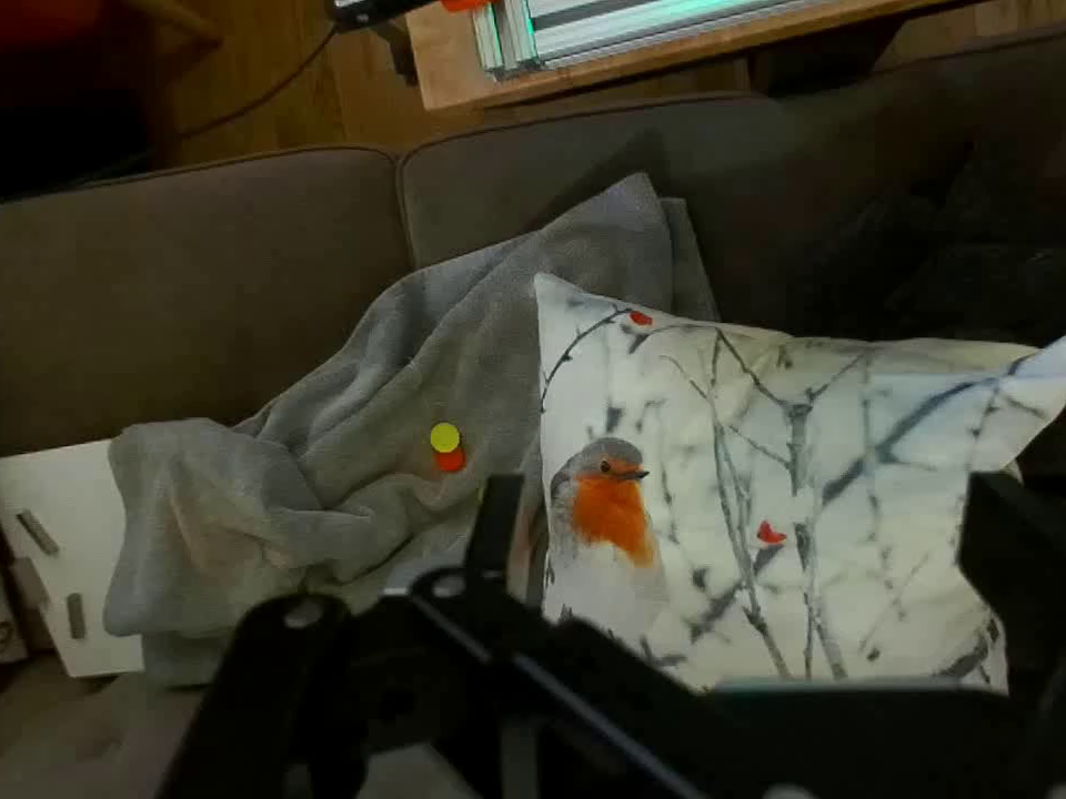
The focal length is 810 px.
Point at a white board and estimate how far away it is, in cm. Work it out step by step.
Location: (62, 543)
Endpoints: (45, 450), (86, 677)
Apparent size = √((86 - 45)² + (677 - 450)²) = 231 px
Real size ≈ 29.0 cm
Depth = focal length × real size / apparent size = 810 × 29.0 / 231 = 101.7 cm
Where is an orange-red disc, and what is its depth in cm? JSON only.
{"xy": [451, 459], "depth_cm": 88.5}
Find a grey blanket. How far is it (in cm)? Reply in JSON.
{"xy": [347, 443], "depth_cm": 86.4}
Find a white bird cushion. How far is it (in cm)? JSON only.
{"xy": [757, 477], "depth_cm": 60.6}
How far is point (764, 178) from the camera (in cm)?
79.1
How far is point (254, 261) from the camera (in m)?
0.919
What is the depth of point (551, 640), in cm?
9.6
